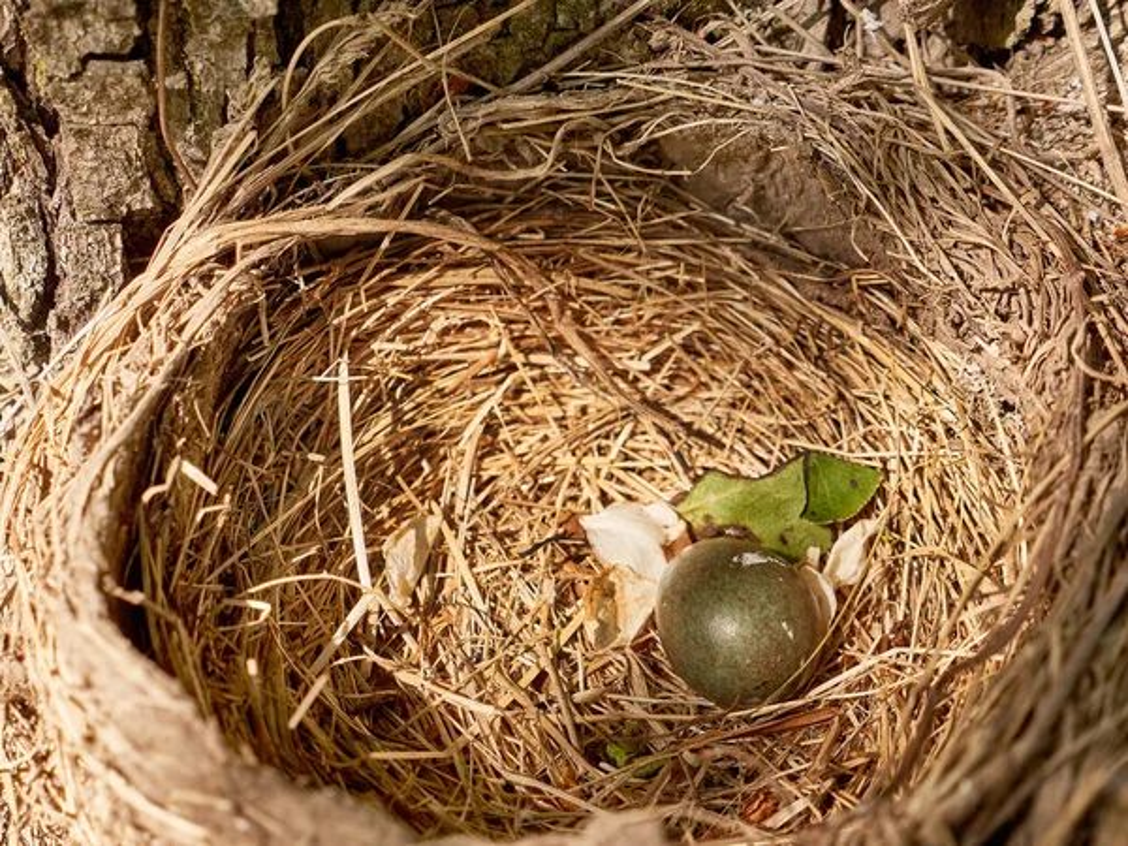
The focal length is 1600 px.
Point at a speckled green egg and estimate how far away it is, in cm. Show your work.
Position in the image: (737, 621)
Endpoints: (679, 555), (794, 689)
Size in pixels = √((794 − 679)² + (689 − 555)²) = 177 px
Actual size ≈ 2.1 cm
Distance from the camera = focal length × actual size / size in pixels = 1600 × 2.1 / 177 = 19.0 cm
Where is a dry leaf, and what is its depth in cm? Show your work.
Position in the image: (628, 566)
Endpoints: (602, 647), (645, 506)
Size in pixels = √((645 − 602)² + (647 − 506)²) = 147 px
Actual size ≈ 1.9 cm
Distance from the camera = focal length × actual size / size in pixels = 1600 × 1.9 / 147 = 20.7 cm
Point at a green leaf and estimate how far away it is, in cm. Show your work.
Position in the image: (758, 508)
Endpoints: (687, 495), (830, 531)
Size in pixels = √((830 − 687)² + (531 − 495)²) = 147 px
Actual size ≈ 1.9 cm
Distance from the camera = focal length × actual size / size in pixels = 1600 × 1.9 / 147 = 20.7 cm
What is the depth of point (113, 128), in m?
0.192
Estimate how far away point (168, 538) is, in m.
0.180
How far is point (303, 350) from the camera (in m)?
0.202
